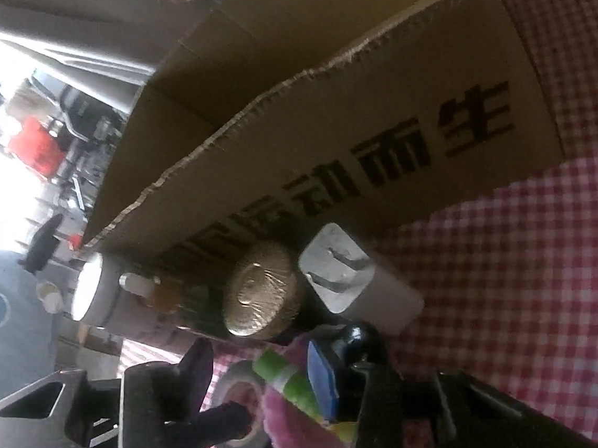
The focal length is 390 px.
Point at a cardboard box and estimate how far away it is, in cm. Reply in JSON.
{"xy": [362, 86], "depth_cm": 12.6}
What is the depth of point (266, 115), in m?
0.143
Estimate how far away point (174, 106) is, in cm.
38.7
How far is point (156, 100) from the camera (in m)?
0.373
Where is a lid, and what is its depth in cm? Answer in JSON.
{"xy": [262, 299], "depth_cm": 20.4}
